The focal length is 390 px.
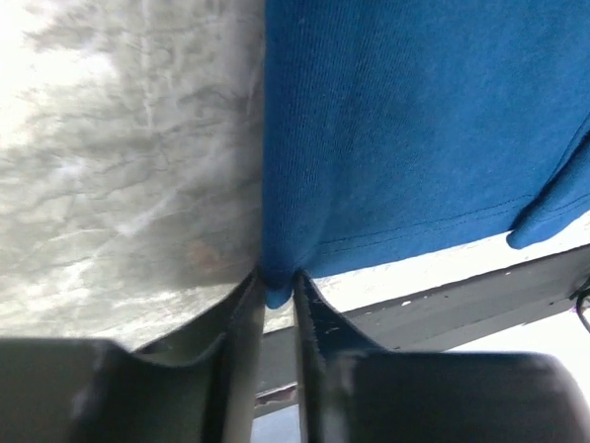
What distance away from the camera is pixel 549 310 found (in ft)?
1.20

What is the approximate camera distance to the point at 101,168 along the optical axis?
9.2 centimetres

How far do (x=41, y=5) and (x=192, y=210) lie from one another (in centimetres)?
5.9

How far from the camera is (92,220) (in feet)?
0.33

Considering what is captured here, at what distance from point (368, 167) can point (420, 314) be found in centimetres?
15.7

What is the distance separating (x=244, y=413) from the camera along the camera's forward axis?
93 millimetres

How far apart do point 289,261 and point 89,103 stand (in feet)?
0.27

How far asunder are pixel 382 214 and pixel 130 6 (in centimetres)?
10.4

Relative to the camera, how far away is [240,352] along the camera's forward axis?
8.5 cm

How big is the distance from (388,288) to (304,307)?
0.11 metres

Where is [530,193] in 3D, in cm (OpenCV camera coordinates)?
(10.5, -1.3, 17.2)

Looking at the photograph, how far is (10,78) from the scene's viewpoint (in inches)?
2.80

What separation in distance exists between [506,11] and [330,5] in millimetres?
50

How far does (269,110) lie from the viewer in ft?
0.31

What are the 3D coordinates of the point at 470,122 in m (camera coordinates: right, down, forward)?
(0.056, -0.032, 0.124)

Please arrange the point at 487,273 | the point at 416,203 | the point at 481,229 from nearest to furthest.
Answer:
the point at 416,203 → the point at 481,229 → the point at 487,273

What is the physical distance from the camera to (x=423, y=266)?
0.20m

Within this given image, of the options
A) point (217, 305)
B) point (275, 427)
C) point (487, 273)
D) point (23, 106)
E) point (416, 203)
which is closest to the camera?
point (23, 106)

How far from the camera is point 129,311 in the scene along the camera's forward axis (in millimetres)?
138

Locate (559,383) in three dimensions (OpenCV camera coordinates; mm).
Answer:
(22, 14, 32)

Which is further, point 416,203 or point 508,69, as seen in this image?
point 416,203

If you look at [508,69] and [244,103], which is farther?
[508,69]

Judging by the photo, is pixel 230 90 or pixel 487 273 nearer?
pixel 230 90
